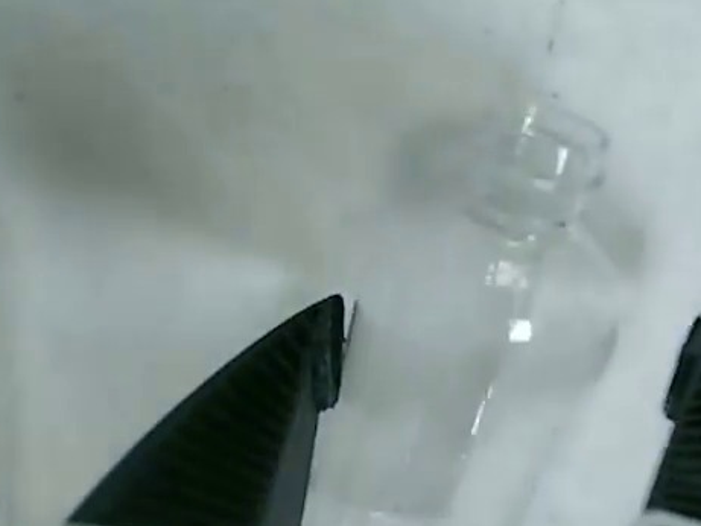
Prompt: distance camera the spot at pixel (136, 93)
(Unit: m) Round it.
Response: ~0.13 m

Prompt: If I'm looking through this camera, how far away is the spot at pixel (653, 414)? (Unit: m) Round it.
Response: ~0.14 m

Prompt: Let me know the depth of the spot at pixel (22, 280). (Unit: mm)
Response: ~148 mm

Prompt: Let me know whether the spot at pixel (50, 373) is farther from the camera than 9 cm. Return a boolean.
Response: True

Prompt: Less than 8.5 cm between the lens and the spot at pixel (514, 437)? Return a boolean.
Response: False

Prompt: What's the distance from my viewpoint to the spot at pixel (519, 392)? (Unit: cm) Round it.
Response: ~14 cm

